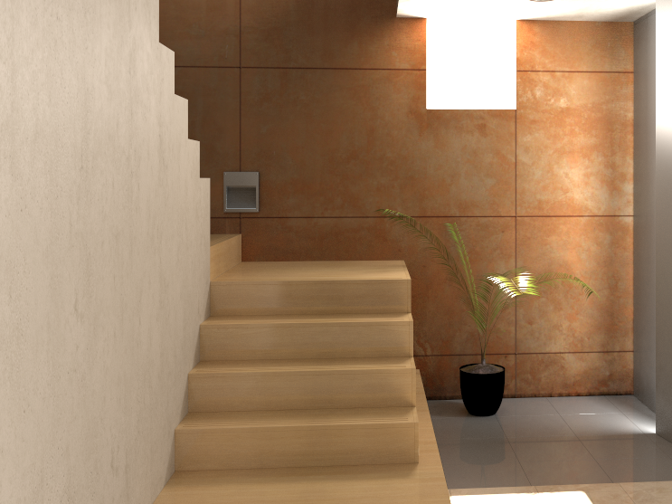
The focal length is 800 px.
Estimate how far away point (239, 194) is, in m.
5.168
